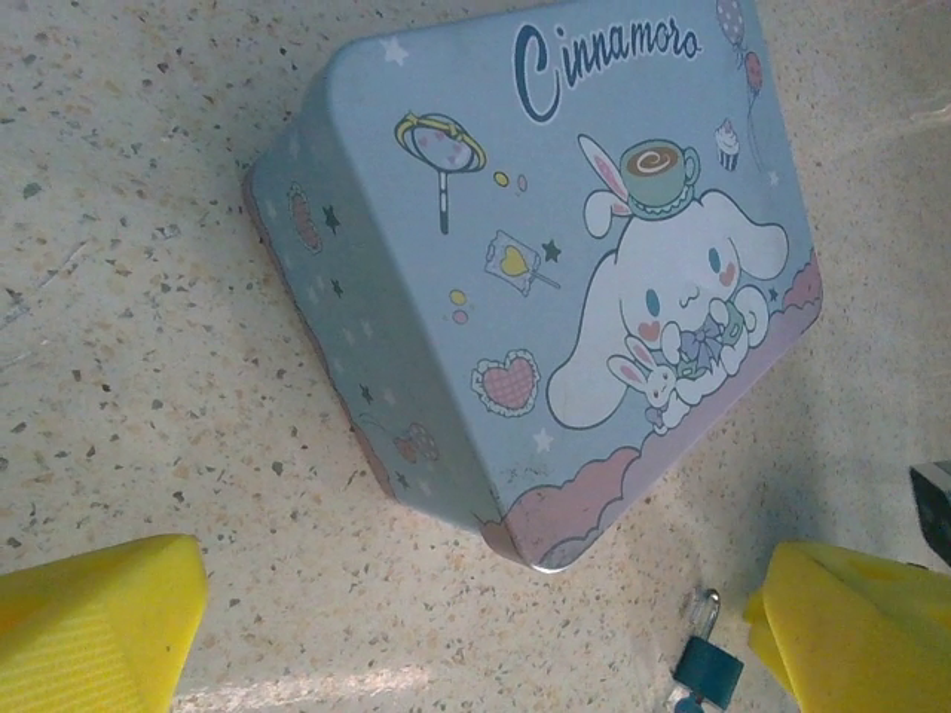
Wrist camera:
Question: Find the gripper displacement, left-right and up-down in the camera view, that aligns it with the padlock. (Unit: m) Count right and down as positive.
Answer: [0.109, 0.187]

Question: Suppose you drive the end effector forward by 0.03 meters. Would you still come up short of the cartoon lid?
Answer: yes

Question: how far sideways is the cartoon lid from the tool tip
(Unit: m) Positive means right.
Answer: 0.029

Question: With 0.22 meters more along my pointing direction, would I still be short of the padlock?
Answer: no

